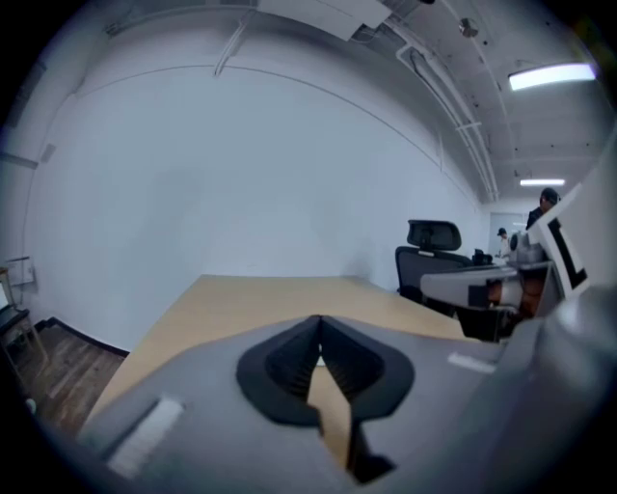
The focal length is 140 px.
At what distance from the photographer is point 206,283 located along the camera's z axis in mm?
553

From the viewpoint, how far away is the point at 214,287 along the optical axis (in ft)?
1.738

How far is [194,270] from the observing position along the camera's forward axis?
58.7 cm

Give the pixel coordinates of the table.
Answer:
(241, 303)

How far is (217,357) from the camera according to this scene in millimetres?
50

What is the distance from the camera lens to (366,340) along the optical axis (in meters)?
0.070
